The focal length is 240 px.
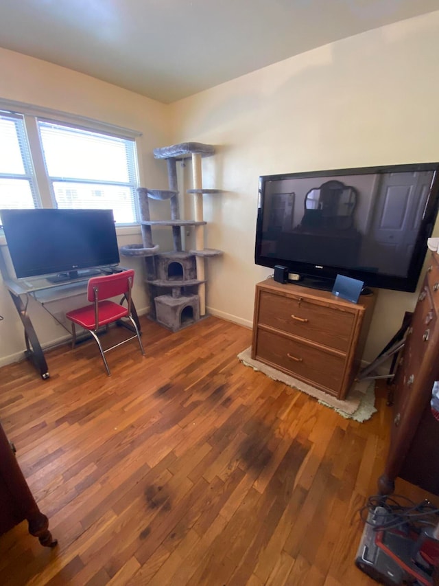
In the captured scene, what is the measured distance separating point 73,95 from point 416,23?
258cm

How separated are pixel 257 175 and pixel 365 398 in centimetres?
211

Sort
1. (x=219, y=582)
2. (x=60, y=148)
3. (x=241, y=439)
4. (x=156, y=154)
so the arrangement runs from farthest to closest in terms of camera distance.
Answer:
(x=156, y=154), (x=60, y=148), (x=241, y=439), (x=219, y=582)

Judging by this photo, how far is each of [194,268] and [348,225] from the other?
5.63 feet

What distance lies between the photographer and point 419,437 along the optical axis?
97 centimetres

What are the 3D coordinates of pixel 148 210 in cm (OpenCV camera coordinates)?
(-80, -92, 269)

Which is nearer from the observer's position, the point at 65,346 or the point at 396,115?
the point at 396,115

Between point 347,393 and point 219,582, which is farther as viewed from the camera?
point 347,393

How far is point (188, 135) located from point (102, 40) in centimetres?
117

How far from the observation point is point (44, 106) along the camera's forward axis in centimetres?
201

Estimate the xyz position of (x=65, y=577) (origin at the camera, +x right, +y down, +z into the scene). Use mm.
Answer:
(-592, 1091, 923)

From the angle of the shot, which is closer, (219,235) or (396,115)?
(396,115)

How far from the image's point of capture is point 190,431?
1520 millimetres

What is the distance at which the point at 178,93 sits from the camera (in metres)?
2.54

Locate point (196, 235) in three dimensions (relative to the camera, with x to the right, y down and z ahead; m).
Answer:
(-0.26, -0.66, 2.77)

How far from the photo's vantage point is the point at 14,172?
199 centimetres

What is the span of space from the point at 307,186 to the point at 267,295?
865 millimetres

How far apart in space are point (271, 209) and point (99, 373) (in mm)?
2014

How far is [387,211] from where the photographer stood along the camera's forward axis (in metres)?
1.55

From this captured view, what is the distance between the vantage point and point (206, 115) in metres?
2.55

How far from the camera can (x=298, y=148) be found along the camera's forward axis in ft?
6.73

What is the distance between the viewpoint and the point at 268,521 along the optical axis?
3.56 ft

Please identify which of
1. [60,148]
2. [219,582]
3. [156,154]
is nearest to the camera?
[219,582]
